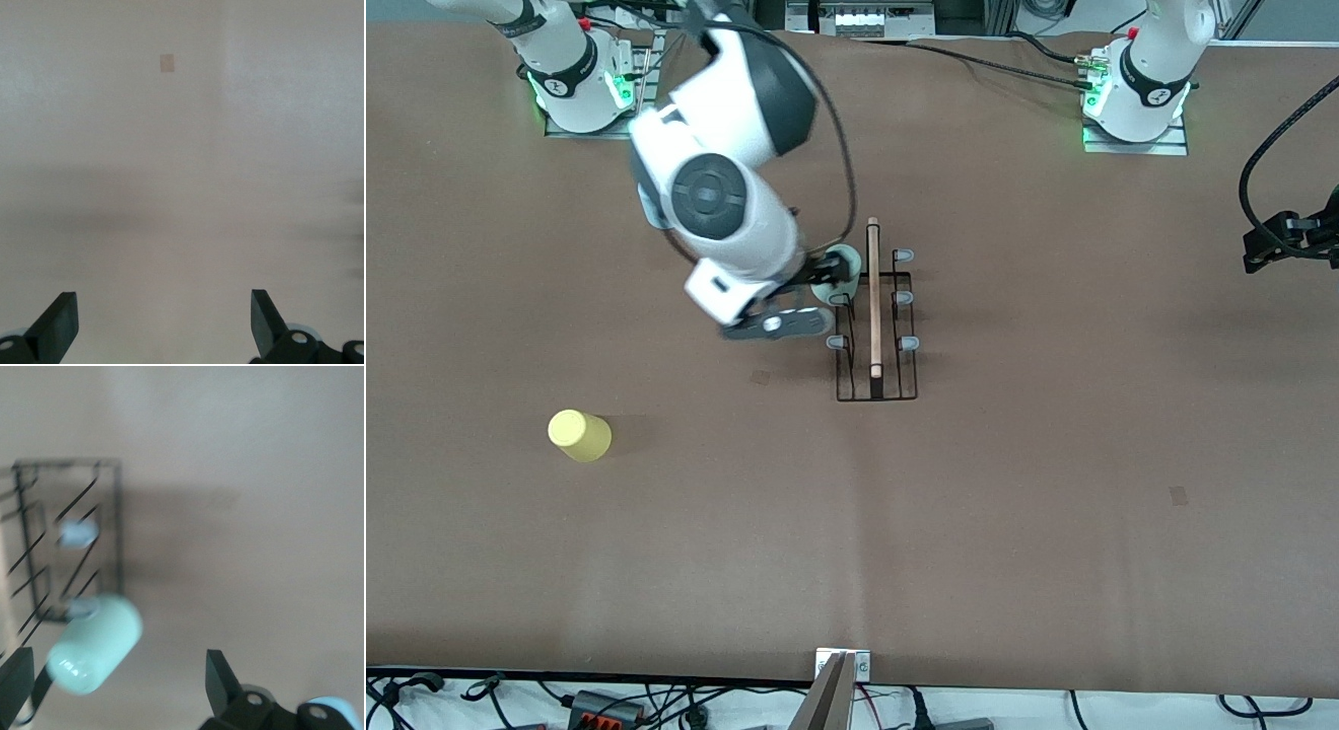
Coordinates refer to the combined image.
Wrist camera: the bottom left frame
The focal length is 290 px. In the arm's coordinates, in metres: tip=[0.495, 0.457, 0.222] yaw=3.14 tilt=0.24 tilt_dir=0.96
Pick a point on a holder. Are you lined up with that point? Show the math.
Holder: at (119, 517)
Where the gripper would land: (156, 541)
Gap right in the picture ≈ -0.047 m
Gap up in the picture ≈ 0.031 m
Picture right, in the arm's axes = (cos(yaw), sin(yaw)) = (cos(3.14), sin(3.14)) = (-1.000, 0.002)
Picture up, in the arm's axes = (-sin(yaw), cos(yaw)) = (-0.002, -1.000)
Move = gap right × picture right + gap up × picture up = -0.047 × (-1.000, 0.002) + 0.031 × (-0.002, -1.000) = (0.047, -0.031) m
New position = tip + move = (0.495, 0.457) + (0.047, -0.031) = (0.542, 0.426) m
Length of the move = √(0.047² + (-0.031)²) = 0.056 m
Lined up (within 0.02 m)? 0.056 ≥ 0.02, so no
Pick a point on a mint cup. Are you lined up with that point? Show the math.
Mint cup: at (95, 643)
Where the gripper would land: (156, 541)
Gap right in the picture ≈ -0.045 m
Gap up in the picture ≈ -0.061 m
Picture right, in the arm's axes = (cos(yaw), sin(yaw)) = (cos(3.14), sin(3.14)) = (-1.000, 0.002)
Picture up, in the arm's axes = (-sin(yaw), cos(yaw)) = (-0.002, -1.000)
Move = gap right × picture right + gap up × picture up = -0.045 × (-1.000, 0.002) + (-0.061) × (-0.002, -1.000) = (0.045, 0.061) m
New position = tip + move = (0.495, 0.457) + (0.045, 0.061) = (0.540, 0.518) m
Length of the move = √(0.045² + 0.061²) = 0.076 m
Lined up (within 0.02 m)? 0.076 ≥ 0.02, so no
